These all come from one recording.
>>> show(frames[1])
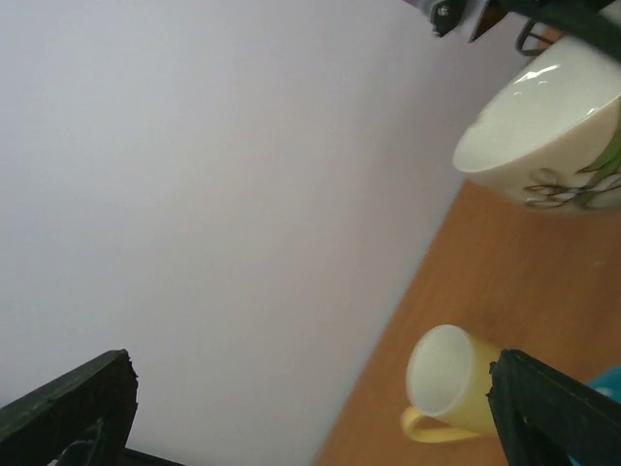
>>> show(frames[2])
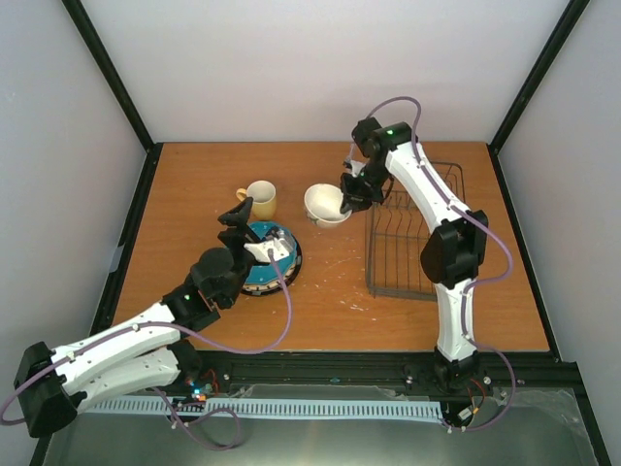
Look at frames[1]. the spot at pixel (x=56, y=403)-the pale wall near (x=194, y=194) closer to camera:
spot at pixel (x=56, y=403)
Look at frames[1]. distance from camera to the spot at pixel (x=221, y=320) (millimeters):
611
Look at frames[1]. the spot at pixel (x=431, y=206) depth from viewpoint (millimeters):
631
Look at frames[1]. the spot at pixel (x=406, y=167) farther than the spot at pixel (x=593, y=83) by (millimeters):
407
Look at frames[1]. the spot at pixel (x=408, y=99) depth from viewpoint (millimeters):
592
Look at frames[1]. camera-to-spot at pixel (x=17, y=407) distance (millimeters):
64
